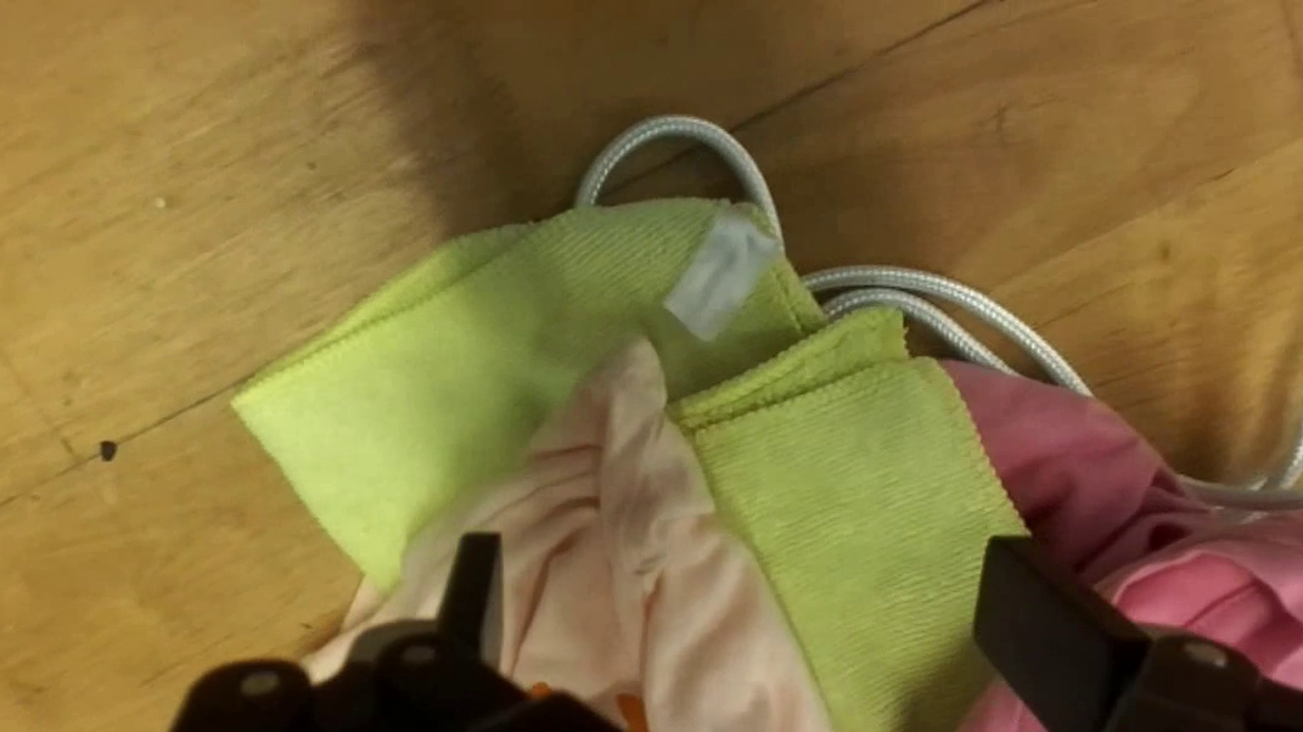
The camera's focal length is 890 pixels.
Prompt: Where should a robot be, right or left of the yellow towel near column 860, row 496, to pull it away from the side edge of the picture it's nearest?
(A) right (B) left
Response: B

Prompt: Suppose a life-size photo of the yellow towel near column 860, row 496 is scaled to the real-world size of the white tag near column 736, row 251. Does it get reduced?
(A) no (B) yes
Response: B

